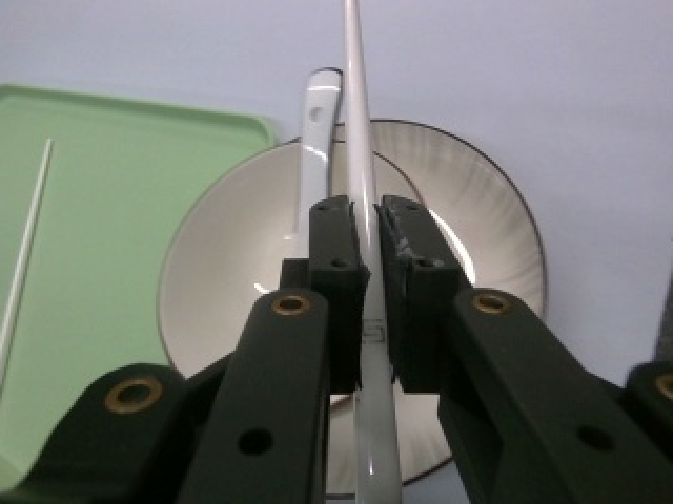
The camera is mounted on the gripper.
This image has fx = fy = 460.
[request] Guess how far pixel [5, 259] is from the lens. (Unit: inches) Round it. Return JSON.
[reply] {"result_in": 14}
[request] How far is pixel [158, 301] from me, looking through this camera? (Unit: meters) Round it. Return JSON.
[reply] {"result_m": 0.19}
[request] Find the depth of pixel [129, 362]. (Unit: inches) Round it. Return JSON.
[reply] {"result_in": 11}
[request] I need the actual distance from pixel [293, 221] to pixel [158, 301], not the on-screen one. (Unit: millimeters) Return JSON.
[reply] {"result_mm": 67}
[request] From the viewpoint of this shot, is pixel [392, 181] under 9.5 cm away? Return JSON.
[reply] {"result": false}
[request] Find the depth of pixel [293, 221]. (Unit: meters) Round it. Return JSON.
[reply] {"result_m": 0.21}
